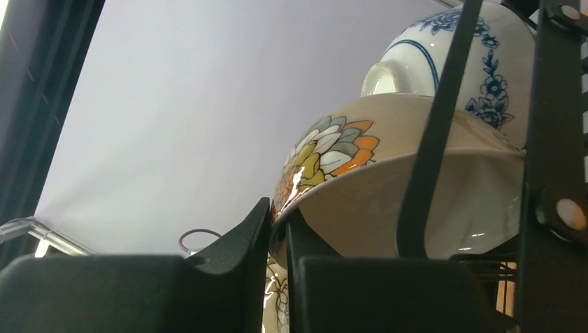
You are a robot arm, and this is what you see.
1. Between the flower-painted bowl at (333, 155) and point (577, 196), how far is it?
Around 6.9 centimeters.
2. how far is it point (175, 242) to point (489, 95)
Looks like 84.7 centimeters.
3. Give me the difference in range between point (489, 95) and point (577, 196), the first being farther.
About 6.4 centimeters further away.
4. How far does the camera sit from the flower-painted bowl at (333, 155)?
I'd estimate 10.9 centimeters.
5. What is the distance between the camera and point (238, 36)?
Depth: 71.9 centimeters.
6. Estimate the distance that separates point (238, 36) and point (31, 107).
Estimated: 181.0 centimeters.
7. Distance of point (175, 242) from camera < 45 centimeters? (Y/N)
N
